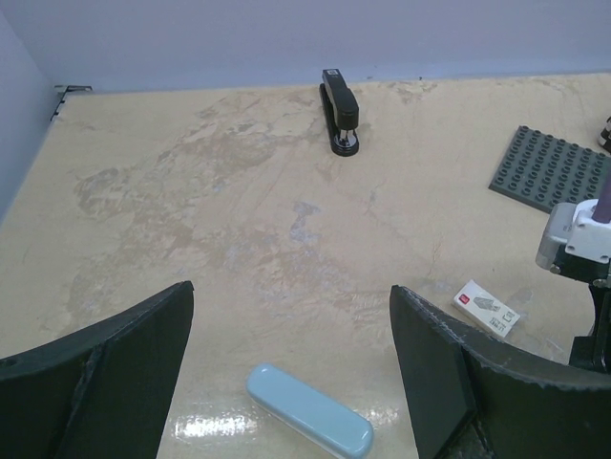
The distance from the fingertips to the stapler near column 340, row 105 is 13.9 inches.
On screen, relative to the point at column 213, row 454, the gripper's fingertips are higher.
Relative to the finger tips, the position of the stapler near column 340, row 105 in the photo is higher.
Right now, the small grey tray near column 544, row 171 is 17.2 inches from the gripper tips.
